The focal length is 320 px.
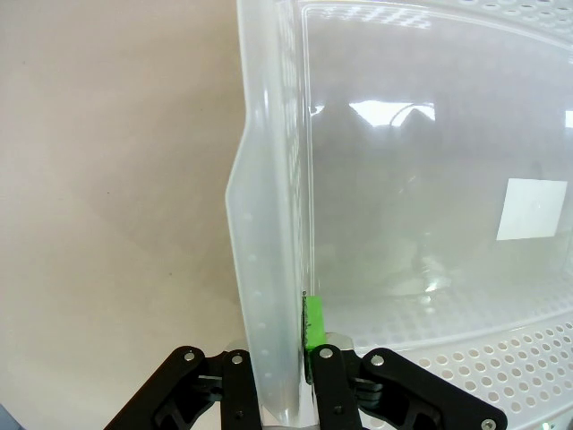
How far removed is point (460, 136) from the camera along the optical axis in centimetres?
15.8

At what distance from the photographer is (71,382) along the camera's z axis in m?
0.223

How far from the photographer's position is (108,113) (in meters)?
0.143

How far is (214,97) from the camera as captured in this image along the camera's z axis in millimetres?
142

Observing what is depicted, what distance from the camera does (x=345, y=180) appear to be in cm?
16.8

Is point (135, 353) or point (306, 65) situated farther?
point (135, 353)

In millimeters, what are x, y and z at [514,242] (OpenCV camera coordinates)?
(162, 14, 184)

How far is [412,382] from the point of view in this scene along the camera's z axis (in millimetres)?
82

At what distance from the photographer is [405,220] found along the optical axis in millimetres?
177

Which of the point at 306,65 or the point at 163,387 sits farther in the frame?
the point at 306,65

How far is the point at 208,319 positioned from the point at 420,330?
13.8cm

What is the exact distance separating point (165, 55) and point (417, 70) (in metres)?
0.123

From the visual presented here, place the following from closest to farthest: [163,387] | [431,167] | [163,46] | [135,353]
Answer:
[163,387] < [163,46] < [431,167] < [135,353]

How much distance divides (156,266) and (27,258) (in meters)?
0.101

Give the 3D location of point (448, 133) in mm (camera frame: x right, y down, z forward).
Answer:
(91, -48, 156)

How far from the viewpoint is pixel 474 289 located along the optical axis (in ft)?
0.637

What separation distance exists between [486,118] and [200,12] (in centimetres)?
16.0

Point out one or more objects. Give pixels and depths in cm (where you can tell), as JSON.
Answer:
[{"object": "white label", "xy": [530, 209], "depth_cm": 17.4}, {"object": "rim wall", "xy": [269, 296]}]
